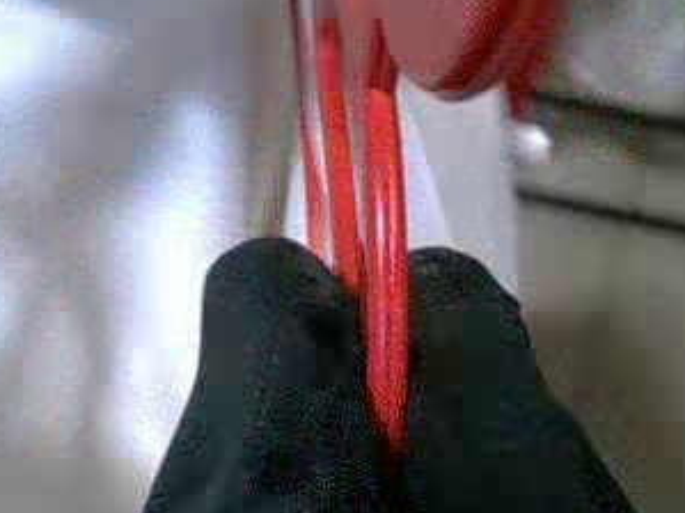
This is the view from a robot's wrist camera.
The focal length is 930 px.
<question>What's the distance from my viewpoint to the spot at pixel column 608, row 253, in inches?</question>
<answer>37.7 in</answer>
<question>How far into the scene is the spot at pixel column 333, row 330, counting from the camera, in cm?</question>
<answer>7.4 cm</answer>
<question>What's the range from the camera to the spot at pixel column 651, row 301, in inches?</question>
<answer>36.5 in</answer>
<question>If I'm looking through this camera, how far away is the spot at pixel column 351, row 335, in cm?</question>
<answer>7.4 cm</answer>
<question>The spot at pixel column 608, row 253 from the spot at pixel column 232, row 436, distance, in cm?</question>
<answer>93.4 cm</answer>
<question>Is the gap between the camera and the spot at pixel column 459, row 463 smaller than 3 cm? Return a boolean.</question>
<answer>False</answer>
